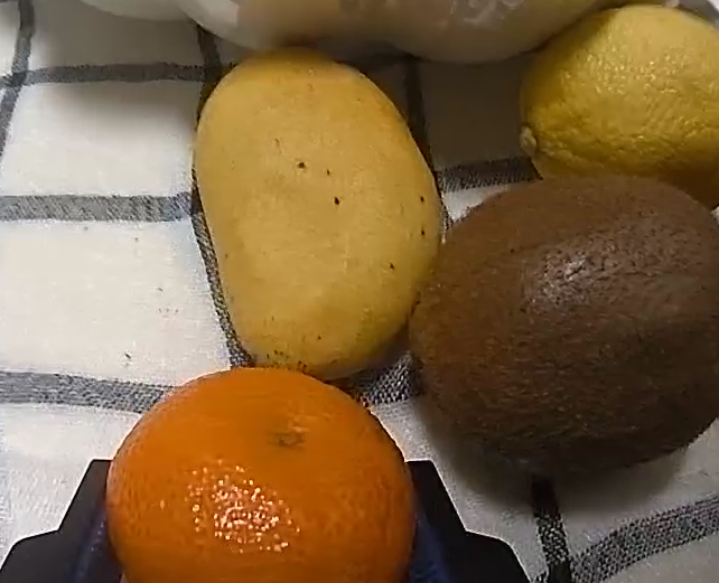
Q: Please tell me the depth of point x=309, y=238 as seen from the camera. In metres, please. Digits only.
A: 0.127
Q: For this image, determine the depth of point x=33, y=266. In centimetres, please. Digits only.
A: 15.3
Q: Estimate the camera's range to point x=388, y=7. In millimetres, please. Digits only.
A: 141
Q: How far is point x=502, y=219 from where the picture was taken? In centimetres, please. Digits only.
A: 11.9
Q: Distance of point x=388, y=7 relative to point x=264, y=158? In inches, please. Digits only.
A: 1.7
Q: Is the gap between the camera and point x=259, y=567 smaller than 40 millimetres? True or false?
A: False
